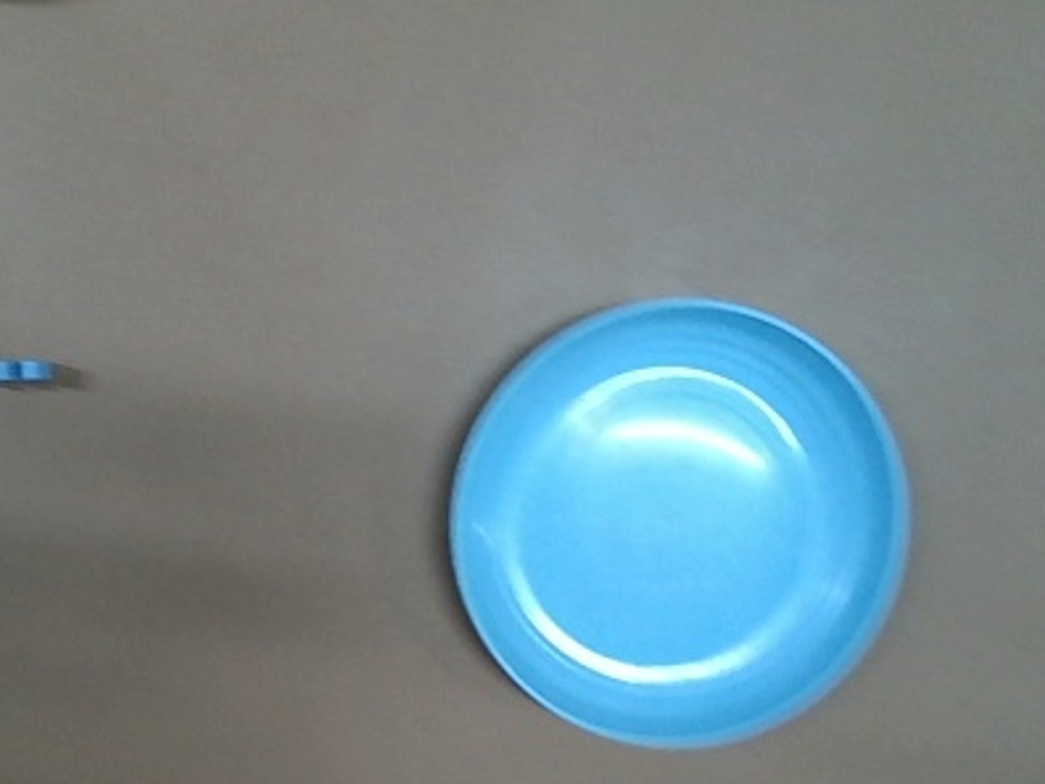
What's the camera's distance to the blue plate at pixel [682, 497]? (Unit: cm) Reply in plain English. Looks like 46.3 cm.
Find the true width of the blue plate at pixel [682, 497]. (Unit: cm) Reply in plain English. The blue plate at pixel [682, 497]: about 19.7 cm.
